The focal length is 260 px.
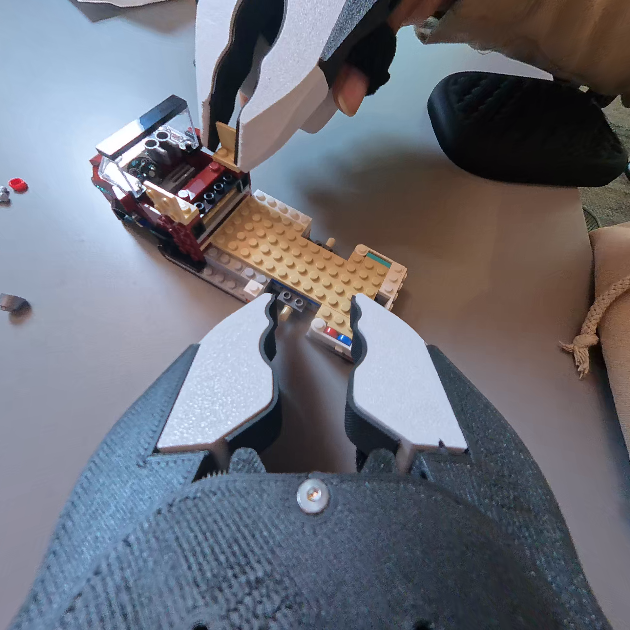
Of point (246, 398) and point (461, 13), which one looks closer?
point (246, 398)

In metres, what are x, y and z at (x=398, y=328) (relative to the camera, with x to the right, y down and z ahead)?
(0.032, 0.005, 0.101)

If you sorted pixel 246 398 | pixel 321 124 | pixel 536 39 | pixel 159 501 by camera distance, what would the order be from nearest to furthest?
1. pixel 159 501
2. pixel 246 398
3. pixel 321 124
4. pixel 536 39

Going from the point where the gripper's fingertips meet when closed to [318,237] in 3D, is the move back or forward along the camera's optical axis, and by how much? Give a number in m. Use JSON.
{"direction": "forward", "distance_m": 0.041}

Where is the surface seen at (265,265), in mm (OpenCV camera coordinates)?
(-28, -27, 147)

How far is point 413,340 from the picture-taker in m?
0.095

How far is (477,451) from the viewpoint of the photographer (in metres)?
0.061

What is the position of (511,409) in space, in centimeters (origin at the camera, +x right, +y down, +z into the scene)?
(11.7, 5.6, 15.8)

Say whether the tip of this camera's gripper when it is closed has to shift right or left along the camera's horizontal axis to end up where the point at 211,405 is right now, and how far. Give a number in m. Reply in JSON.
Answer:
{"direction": "left", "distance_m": 0.027}

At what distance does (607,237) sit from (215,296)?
0.985 feet

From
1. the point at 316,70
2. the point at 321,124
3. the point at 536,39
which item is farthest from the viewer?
the point at 536,39

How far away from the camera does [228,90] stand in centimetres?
13.1

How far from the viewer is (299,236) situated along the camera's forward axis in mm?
158

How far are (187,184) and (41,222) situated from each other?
0.346 ft

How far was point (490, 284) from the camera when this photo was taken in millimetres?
189

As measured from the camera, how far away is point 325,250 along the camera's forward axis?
0.515 feet

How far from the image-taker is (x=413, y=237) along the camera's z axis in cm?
19.6

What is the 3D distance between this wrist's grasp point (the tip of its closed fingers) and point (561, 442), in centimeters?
16.7

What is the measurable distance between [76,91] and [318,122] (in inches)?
8.01

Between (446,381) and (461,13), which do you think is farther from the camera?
(461,13)

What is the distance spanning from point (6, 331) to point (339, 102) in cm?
20.9

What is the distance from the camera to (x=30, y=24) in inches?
8.81

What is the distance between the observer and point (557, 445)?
0.503ft

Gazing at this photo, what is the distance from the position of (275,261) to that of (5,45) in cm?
29.6

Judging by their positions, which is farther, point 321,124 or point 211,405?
point 321,124

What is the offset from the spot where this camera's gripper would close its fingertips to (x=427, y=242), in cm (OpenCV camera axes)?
(8.4, -4.5, 5.2)

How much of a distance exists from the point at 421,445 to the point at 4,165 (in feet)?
0.923
